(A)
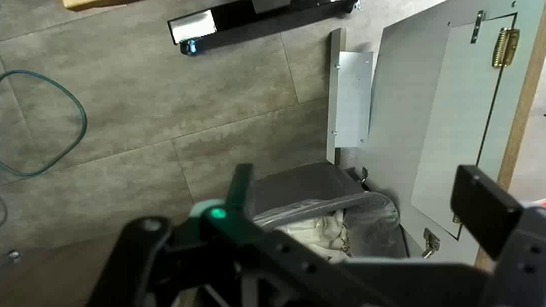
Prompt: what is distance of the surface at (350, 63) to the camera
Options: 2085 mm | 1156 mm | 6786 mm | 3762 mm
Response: 1156 mm

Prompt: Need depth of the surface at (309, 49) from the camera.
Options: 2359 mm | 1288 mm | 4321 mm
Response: 1288 mm

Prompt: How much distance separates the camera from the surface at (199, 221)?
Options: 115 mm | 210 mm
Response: 115 mm

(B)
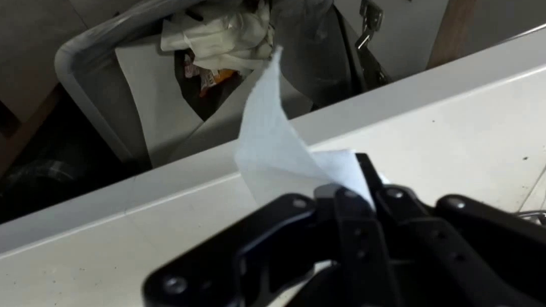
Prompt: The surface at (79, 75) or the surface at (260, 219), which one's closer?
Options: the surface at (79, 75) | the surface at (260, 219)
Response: the surface at (260, 219)

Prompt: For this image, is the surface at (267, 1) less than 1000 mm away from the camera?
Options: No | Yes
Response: Yes

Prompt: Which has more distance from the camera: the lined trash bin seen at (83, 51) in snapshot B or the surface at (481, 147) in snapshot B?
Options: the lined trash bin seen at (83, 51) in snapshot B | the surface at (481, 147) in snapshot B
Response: the lined trash bin seen at (83, 51) in snapshot B

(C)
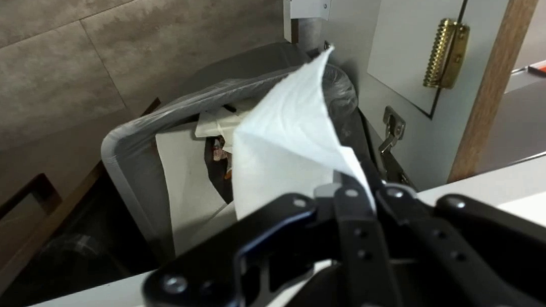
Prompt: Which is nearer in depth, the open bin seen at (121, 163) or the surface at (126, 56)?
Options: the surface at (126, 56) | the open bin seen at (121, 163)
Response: the open bin seen at (121, 163)

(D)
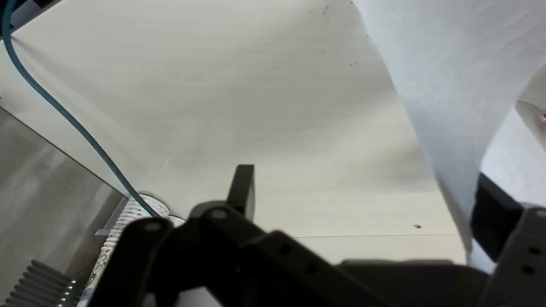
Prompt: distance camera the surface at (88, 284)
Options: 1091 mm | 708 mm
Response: 708 mm

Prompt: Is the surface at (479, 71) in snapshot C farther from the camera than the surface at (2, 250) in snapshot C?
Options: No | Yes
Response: No

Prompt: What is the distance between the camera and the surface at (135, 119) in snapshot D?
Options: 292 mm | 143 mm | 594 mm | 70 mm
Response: 594 mm

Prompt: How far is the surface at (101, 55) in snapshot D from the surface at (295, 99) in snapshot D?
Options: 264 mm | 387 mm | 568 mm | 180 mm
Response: 264 mm

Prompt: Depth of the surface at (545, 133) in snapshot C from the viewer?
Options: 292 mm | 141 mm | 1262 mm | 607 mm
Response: 292 mm

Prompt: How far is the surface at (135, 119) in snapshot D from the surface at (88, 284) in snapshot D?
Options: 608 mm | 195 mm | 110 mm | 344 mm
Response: 344 mm

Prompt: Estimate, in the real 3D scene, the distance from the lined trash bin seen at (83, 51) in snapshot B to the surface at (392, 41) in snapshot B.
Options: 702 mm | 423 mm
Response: 423 mm

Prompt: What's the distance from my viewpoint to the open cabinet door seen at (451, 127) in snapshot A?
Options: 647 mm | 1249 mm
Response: 647 mm

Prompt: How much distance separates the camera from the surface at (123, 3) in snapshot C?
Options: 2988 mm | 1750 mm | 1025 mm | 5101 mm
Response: 1025 mm

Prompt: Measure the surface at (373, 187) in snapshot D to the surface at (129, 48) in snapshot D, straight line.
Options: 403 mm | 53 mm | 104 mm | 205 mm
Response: 403 mm

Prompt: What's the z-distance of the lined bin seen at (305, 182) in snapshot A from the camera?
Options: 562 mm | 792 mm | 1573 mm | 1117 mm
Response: 1117 mm

